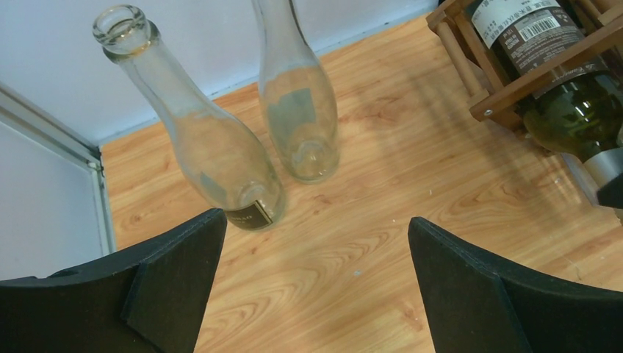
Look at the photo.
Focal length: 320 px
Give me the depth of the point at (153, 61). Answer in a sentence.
The point at (153, 61) sits about 18.3 centimetres away.
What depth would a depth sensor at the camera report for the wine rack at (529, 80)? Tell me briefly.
Somewhere near 26.6 centimetres.
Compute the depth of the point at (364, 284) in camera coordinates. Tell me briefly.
Around 38.6 centimetres.
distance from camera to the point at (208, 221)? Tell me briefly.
Looks like 12.9 centimetres.
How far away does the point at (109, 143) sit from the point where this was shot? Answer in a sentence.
That's 51.0 centimetres.
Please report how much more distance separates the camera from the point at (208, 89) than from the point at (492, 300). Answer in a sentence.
It's 45.7 centimetres deeper.
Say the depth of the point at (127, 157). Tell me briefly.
Around 49.6 centimetres.
